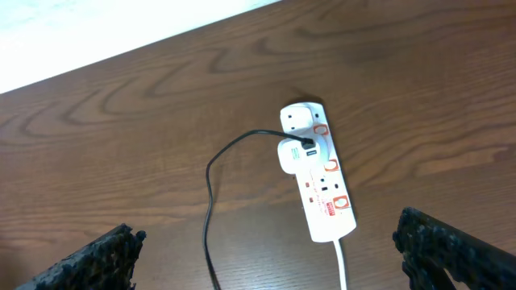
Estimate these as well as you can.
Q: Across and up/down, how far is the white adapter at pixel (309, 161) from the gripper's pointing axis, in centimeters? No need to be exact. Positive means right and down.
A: (7, 10)
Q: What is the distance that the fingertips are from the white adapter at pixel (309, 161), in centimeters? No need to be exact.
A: 27
